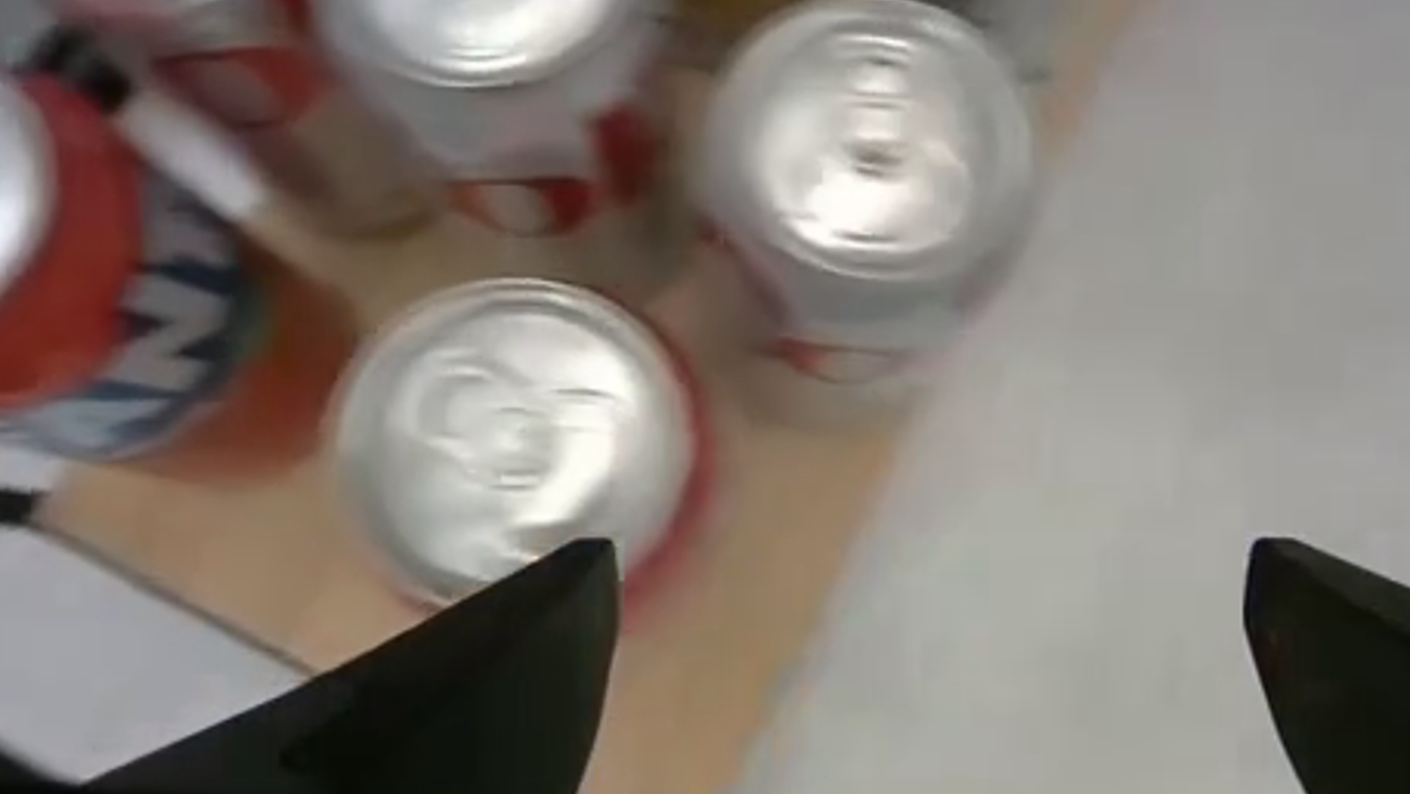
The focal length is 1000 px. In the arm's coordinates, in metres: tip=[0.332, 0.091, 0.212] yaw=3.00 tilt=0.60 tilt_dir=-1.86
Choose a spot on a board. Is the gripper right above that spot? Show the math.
Board: at (765, 610)
Spot straight below the gripper: (807, 626)
Gap right in the image ≈ -0.012 m
Gap up in the image ≈ 0.004 m
Image right, in the arm's axes = (cos(yaw), sin(yaw)) = (cos(3.00), sin(3.00)) = (-0.990, 0.141)
Image up, in the arm's axes = (-sin(yaw), cos(yaw)) = (-0.141, -0.990)
Move = gap right × image right + gap up × image up = -0.012 × (-0.990, 0.141) + 0.004 × (-0.141, -0.990) = (0.011, -0.006) m
Target = tip + move = (0.332, 0.091) + (0.011, -0.006) = (0.343, 0.085) m
Distance to move = √(0.011² + (-0.006)²) = 0.013 m
Lined up (within 0.02 m)? 0.013 < 0.02, so yes
